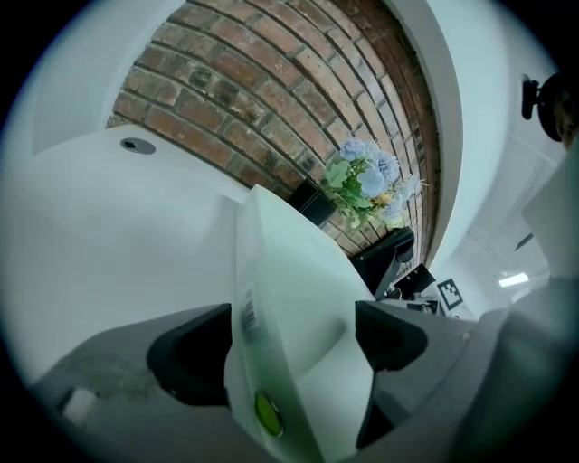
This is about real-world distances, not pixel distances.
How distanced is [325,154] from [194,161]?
317mm

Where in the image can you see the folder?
[298,298]

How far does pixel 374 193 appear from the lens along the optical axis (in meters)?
0.215

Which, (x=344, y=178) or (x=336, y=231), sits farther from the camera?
(x=336, y=231)

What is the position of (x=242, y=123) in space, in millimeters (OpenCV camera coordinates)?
(-110, -236, 234)

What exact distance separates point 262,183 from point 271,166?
4.8 centimetres

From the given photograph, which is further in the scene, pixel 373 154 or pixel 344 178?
pixel 344 178

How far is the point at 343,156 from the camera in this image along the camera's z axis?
205 mm

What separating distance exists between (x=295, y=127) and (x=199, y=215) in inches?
11.03

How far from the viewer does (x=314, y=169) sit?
353 millimetres

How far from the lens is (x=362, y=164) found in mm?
197

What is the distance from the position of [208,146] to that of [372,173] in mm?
334

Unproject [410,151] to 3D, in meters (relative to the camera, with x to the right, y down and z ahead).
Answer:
(0.452, -0.318, 0.380)

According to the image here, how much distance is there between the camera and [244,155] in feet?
0.920

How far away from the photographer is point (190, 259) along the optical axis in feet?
0.388

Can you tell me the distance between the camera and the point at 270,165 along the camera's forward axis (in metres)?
0.315

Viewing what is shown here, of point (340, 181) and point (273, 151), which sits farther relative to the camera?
point (273, 151)

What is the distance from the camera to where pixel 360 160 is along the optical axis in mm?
195
